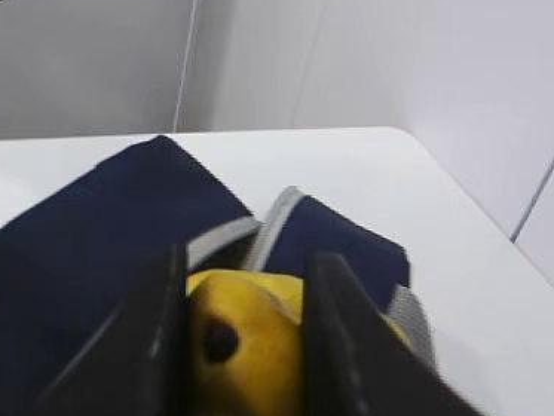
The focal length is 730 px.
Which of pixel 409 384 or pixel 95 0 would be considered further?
pixel 95 0

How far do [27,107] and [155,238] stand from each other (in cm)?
89.0

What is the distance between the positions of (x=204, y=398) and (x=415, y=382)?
0.031 metres

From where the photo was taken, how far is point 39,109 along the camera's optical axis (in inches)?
42.30

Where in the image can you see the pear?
(247, 367)

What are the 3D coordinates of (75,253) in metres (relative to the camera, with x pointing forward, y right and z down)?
(0.239, -0.066, 0.015)

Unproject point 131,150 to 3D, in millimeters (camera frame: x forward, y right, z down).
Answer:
(274, -55, -22)

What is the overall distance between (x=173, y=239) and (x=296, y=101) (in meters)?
0.687

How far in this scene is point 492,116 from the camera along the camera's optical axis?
633 mm

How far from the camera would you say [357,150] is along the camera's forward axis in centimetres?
74.6

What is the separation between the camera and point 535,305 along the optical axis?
61.2 centimetres

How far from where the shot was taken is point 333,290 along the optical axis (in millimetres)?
102

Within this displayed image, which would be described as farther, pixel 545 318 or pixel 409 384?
pixel 545 318

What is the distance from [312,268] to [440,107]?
1.987 feet

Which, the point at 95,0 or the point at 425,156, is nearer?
the point at 425,156

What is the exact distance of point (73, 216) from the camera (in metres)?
0.247

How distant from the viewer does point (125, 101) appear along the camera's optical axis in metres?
1.160

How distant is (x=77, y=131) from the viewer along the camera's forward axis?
3.775 ft
